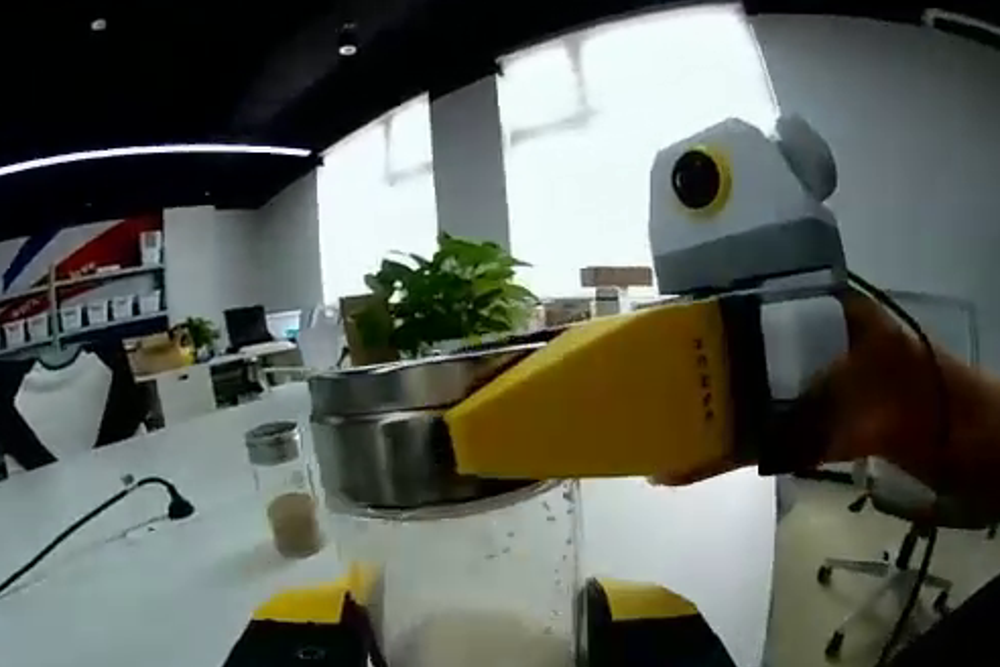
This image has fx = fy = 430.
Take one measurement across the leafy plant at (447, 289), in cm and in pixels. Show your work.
Real size ≈ 37.2 cm
Edge pixels: (360, 312), (514, 273)
Size in the image = √((514 − 360)² + (312 − 273)²) = 159 px
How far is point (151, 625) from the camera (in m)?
0.244
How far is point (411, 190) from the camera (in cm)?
314.7
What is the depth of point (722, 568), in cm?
29.3
